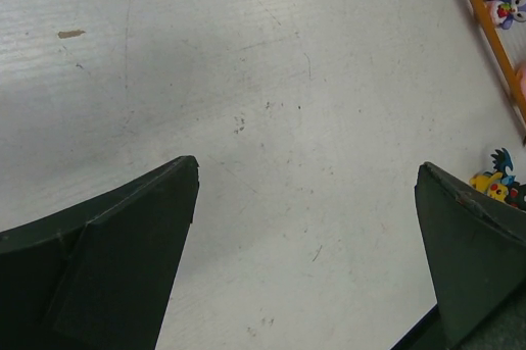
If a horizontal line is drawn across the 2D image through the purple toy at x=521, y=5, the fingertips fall below it.
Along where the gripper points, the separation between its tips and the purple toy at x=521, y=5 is 28.0 centimeters.
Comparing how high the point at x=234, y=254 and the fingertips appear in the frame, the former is lower.
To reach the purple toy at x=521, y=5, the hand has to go right.
